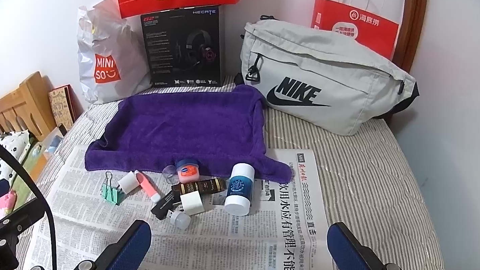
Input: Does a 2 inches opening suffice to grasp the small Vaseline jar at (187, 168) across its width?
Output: Yes.
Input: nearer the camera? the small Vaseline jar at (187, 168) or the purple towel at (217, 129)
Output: The small Vaseline jar.
